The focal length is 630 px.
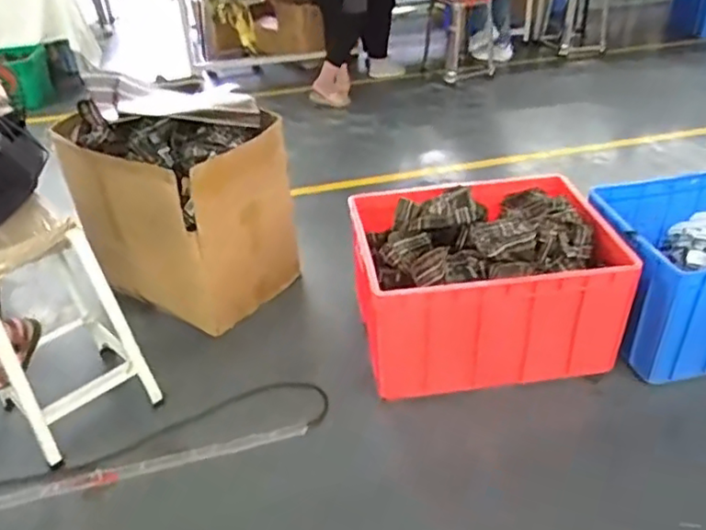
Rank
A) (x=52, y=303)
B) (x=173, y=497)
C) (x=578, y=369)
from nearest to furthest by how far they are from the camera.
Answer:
(x=173, y=497)
(x=578, y=369)
(x=52, y=303)

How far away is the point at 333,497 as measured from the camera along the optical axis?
5.828 feet

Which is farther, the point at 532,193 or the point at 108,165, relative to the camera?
the point at 532,193

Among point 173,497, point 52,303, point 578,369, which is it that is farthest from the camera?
point 52,303

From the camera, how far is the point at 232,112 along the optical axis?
1856mm

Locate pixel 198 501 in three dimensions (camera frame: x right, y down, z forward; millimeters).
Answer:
(-400, 611, 1634)

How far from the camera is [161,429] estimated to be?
1.784 meters

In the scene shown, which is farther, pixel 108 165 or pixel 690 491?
pixel 690 491

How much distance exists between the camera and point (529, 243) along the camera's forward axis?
5.420ft

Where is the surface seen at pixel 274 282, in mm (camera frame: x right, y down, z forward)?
(-257, 59, 2069)

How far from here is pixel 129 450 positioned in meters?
1.729

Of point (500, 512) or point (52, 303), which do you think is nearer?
point (500, 512)

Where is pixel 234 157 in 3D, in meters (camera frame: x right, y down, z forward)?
(-0.321, -0.291, 1.719)

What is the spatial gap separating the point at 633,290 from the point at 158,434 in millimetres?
1339

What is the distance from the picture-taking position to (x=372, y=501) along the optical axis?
5.947 feet

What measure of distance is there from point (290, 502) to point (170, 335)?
612 millimetres

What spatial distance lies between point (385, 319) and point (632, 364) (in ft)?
2.380

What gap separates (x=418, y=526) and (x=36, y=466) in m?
1.061

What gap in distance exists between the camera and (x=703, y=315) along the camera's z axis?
1.678 m

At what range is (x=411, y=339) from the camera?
65.78 inches

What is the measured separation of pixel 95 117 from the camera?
74.90 inches

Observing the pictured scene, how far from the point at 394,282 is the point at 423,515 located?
27.64 inches

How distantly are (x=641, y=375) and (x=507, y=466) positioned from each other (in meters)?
0.460
